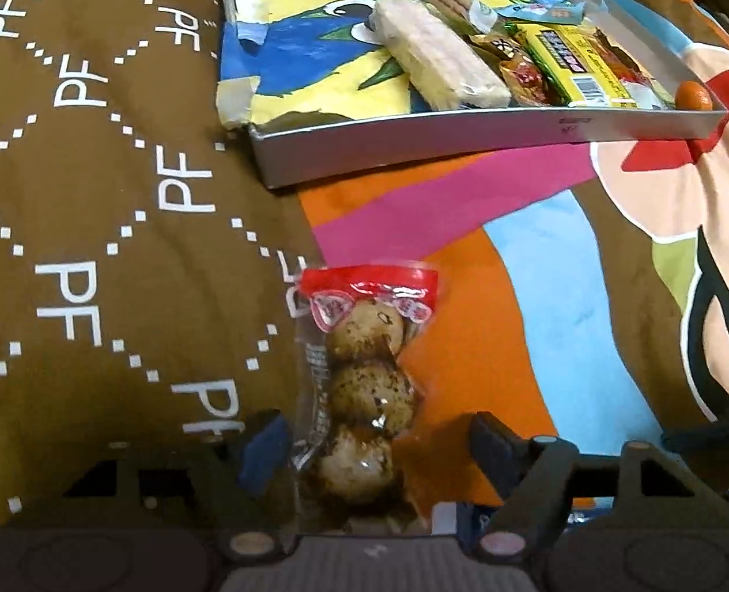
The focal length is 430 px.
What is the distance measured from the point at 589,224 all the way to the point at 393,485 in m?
0.166

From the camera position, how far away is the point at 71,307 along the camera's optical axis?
0.433ft

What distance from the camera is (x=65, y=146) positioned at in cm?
13.9

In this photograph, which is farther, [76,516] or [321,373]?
[321,373]

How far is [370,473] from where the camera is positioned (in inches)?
5.27

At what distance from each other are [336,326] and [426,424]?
0.172ft

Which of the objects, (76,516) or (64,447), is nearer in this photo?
(76,516)

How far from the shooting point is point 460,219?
0.201 meters

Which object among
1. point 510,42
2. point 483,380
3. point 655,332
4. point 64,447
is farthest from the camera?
point 510,42

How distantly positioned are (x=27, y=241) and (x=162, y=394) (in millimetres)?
81

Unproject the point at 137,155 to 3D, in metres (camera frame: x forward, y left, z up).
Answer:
(0.160, 0.098, 0.062)

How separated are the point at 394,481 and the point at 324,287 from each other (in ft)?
0.268

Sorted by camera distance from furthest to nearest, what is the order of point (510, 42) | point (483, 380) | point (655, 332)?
point (510, 42), point (655, 332), point (483, 380)

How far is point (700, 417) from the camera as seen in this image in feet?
0.553

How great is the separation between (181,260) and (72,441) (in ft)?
0.273

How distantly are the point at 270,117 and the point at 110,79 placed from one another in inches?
3.30

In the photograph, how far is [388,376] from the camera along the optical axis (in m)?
0.149

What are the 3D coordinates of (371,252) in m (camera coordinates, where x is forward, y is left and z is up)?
(0.199, -0.003, 0.020)

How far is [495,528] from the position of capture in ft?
0.197

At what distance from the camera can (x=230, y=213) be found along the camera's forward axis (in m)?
0.181

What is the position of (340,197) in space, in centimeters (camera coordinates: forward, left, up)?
(21.1, 1.2, 5.0)

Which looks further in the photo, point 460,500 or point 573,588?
point 460,500

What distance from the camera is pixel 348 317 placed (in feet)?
0.534
